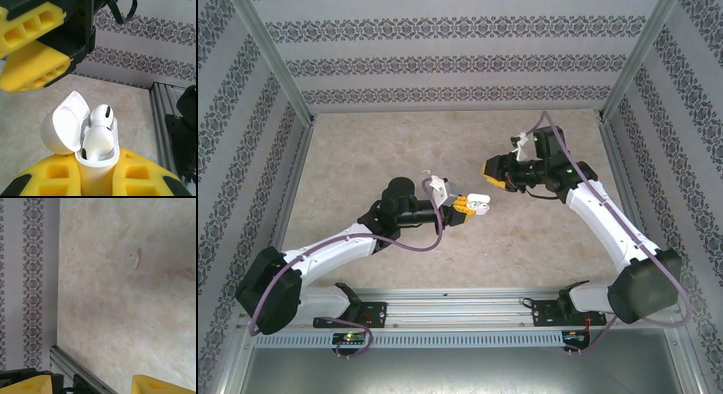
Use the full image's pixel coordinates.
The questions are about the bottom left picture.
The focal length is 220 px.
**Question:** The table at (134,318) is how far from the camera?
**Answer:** 430 mm

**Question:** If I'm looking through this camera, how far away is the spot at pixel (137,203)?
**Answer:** 414 mm

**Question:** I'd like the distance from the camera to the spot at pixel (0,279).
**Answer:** 703 mm

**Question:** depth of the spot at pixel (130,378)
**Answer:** 443 mm

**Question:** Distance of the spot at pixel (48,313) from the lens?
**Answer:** 811 mm

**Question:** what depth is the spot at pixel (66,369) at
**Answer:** 706 mm

